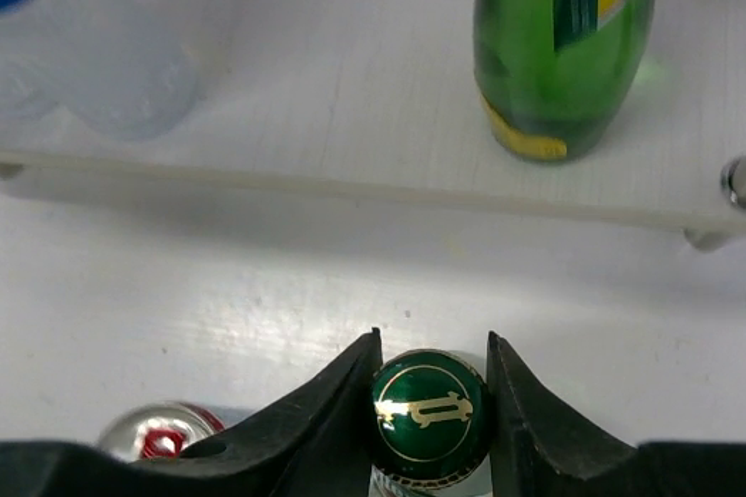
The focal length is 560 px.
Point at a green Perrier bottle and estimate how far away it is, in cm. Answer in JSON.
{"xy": [563, 17], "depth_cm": 17.8}
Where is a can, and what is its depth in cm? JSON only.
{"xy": [158, 430], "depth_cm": 18.8}
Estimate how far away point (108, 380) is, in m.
0.334
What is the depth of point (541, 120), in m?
0.228
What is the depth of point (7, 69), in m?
0.279
